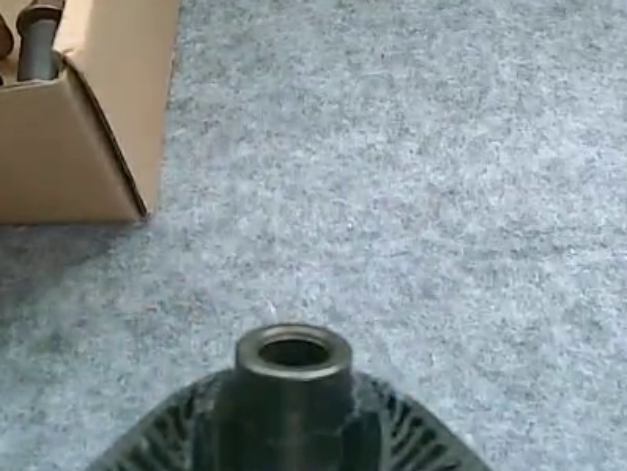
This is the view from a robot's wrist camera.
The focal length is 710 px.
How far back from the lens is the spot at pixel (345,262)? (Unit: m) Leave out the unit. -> 0.193
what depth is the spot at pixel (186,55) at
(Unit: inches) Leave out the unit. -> 9.3
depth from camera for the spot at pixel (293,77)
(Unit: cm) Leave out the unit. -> 22.8
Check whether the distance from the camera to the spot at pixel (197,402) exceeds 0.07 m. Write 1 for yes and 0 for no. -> 1
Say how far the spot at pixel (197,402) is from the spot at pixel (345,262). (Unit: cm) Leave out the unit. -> 8.5
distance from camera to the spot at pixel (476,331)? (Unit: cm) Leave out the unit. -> 18.1
